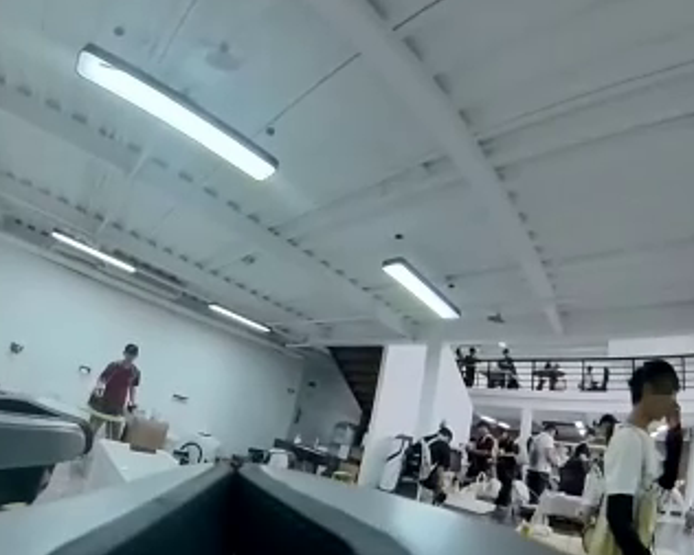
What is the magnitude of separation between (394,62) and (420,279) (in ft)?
5.651

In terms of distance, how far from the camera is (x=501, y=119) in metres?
1.660

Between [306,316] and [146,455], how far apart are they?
2.980m

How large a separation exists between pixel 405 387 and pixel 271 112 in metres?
4.361

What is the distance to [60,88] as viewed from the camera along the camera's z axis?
1515 millimetres

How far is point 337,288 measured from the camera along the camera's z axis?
369.9cm

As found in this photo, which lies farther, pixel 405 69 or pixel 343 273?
pixel 343 273

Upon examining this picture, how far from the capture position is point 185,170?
7.574ft

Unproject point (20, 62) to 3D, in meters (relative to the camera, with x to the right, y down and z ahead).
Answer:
(-1.906, -1.485, 1.256)

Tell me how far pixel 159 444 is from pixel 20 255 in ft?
11.100

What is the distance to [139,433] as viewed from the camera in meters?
3.637

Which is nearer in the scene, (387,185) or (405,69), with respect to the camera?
(405,69)

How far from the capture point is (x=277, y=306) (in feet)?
15.442

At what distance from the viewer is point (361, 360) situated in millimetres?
5240

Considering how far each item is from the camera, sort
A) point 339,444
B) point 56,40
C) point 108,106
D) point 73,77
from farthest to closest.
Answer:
point 339,444, point 108,106, point 73,77, point 56,40

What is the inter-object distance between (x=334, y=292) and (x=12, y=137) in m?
3.852

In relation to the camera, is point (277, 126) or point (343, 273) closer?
point (277, 126)

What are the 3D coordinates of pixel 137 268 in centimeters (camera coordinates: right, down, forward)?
(-266.7, -16.0, 370.4)

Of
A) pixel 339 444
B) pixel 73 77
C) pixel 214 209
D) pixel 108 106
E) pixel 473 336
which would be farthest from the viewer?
pixel 339 444

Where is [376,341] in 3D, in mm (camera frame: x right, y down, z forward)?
(433, 886, 4743)

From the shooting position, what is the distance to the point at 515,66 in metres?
1.386

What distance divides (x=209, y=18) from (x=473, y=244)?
2364 mm

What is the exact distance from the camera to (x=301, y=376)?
5448 millimetres
